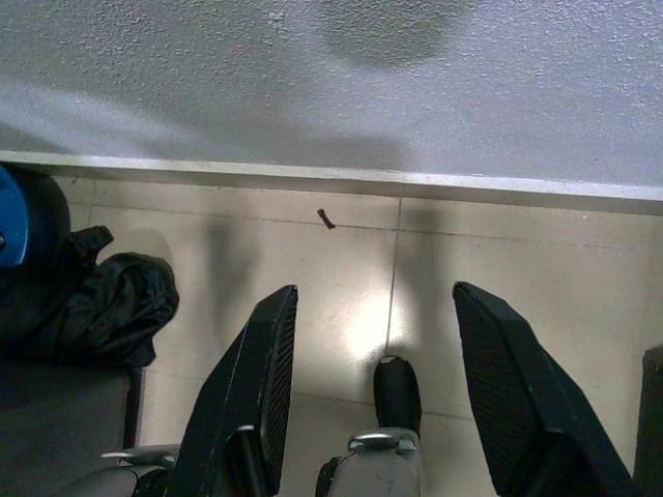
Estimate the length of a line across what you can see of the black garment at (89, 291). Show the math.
True span ≈ 24.2 cm
Opposite edges: (89, 229), (89, 364)
Span in the image = 364 − 229 = 135 px
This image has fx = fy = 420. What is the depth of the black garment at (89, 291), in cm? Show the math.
Depth = focal length × true span ÷ span in the image = 420 × 24.2 ÷ 135 = 75.3 cm
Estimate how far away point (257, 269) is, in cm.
72.6
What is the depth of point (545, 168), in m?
0.508
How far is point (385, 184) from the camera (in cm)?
61.9
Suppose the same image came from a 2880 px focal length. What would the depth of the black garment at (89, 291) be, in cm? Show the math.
Depth = focal length × true span ÷ span in the image = 2880 × 24.2 ÷ 135 = 516.3 cm
